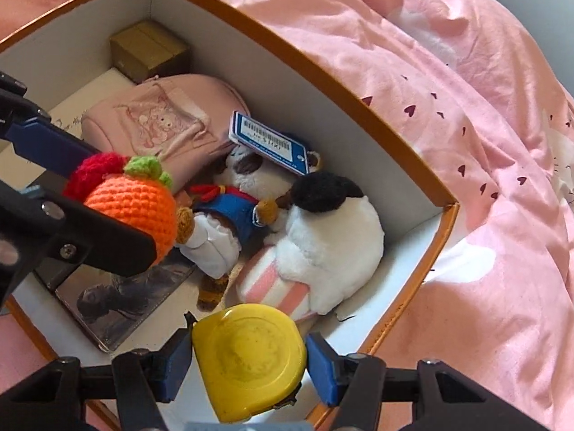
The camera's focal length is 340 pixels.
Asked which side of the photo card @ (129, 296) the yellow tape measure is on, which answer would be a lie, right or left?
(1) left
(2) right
1
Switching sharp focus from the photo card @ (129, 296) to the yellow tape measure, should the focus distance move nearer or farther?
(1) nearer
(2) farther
1
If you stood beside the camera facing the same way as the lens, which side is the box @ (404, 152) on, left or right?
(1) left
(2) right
2
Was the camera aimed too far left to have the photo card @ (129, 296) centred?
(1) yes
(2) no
2
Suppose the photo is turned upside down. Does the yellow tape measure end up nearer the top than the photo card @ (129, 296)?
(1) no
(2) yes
2
